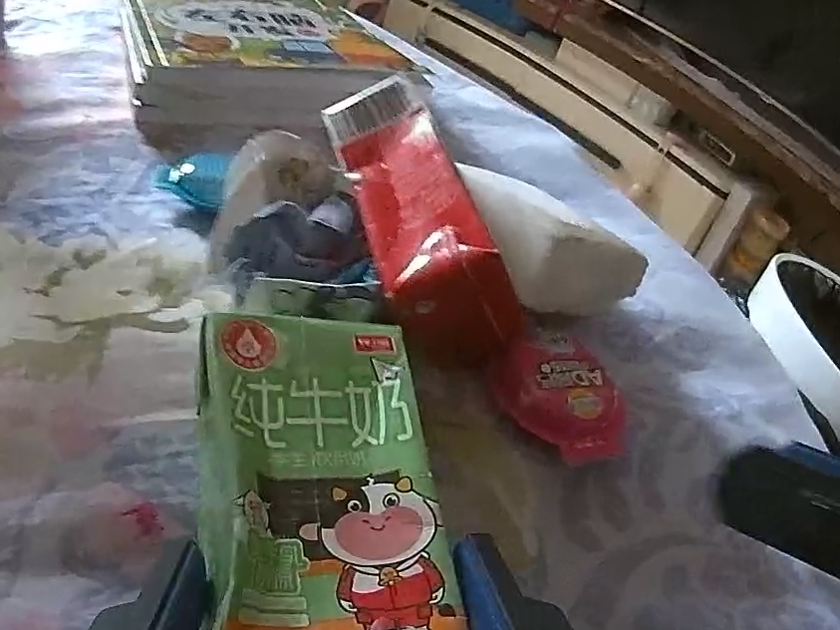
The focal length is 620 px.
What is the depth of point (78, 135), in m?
0.27
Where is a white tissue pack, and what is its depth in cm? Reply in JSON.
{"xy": [551, 240], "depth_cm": 18.3}
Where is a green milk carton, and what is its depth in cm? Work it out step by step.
Position in the image: (322, 509)
Edge pixels: (198, 516), (437, 491)
Span in the image = √((437 - 198)² + (516 - 491)²) = 240 px
Real span ≈ 4.7 cm
Depth = focal length · real span / span in the image = 620 · 4.7 / 240 = 12.1 cm
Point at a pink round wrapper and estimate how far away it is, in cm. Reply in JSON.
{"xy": [561, 390], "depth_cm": 17.6}
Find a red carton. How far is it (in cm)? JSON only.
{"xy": [431, 240], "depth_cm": 16.7}
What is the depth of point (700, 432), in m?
0.20
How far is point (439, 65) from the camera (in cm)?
41.1
